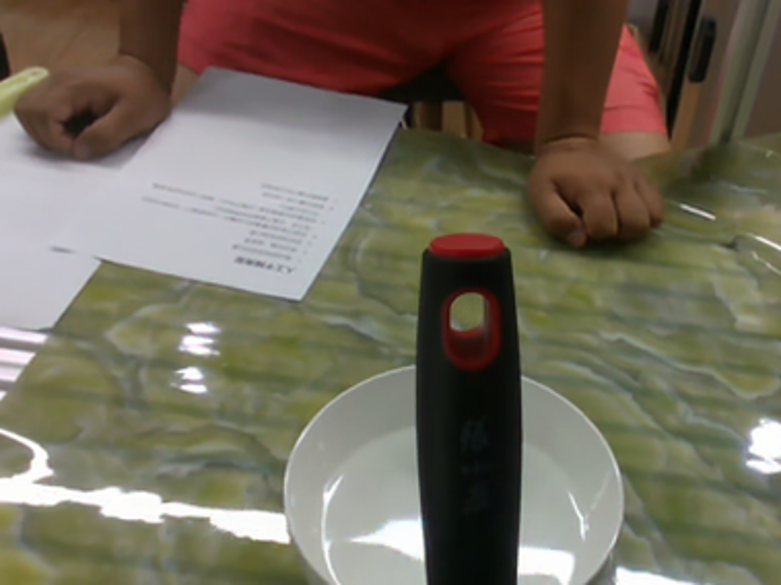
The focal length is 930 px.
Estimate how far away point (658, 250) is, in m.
0.812
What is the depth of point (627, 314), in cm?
74.7
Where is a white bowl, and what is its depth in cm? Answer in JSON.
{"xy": [349, 483], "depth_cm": 55.0}
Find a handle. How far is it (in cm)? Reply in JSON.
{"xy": [468, 359], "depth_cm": 16.6}
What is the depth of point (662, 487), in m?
0.618
